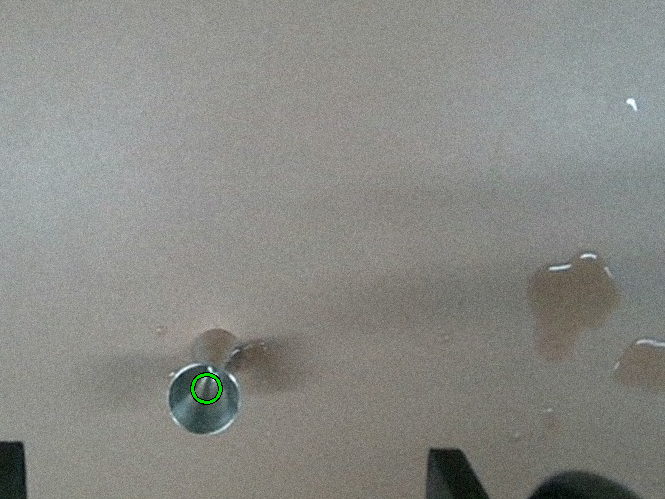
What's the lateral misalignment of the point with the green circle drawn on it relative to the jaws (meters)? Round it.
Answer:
left 0.03
